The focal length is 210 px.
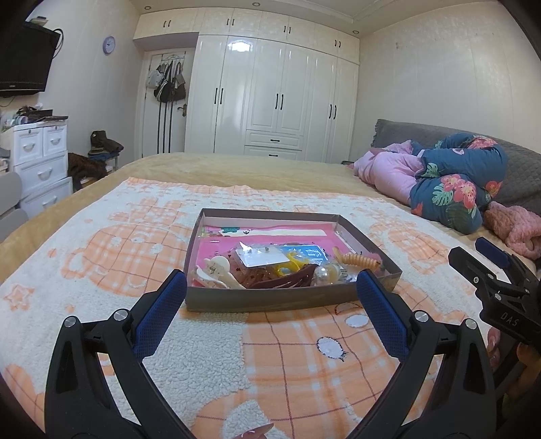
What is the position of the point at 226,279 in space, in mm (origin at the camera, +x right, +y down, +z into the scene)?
(-49, 71, 222)

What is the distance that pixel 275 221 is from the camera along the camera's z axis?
43.4 cm

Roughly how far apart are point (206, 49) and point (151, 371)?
306.6 cm

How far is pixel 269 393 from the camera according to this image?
124 mm

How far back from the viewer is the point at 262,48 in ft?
7.01

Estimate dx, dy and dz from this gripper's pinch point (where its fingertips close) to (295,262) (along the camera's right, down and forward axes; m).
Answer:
(0.037, 0.034, 0.166)

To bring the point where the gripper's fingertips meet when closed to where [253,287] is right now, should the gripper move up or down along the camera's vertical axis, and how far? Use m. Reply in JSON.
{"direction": "down", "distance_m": 0.048}

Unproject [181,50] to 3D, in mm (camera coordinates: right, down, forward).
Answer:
(-1380, -2559, 2262)

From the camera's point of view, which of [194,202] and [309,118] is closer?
[194,202]

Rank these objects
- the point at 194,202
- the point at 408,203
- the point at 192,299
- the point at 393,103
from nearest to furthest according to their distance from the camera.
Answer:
the point at 192,299 < the point at 194,202 < the point at 408,203 < the point at 393,103

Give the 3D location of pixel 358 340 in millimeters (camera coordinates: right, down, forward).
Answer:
(99, 139, 186)

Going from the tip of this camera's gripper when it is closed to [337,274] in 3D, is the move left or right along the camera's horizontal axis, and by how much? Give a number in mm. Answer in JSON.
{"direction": "right", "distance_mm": 85}

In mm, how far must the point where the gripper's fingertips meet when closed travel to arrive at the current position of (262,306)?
109

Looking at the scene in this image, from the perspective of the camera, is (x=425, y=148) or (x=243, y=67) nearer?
(x=425, y=148)

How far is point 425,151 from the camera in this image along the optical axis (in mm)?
729

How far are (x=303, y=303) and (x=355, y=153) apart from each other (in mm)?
3034

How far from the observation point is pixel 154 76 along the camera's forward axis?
2.33 metres

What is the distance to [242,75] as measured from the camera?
88.79 inches

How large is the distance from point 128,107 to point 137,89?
41.1 cm

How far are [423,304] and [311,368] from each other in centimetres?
20.9

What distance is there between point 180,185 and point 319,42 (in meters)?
3.06

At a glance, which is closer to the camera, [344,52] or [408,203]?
[408,203]

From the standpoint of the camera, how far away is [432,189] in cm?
63.7

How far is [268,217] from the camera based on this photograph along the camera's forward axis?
43.0 centimetres

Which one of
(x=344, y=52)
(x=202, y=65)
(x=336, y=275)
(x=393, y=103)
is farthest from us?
(x=344, y=52)

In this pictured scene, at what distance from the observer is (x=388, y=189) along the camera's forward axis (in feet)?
2.95

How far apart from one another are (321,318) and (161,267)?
225mm
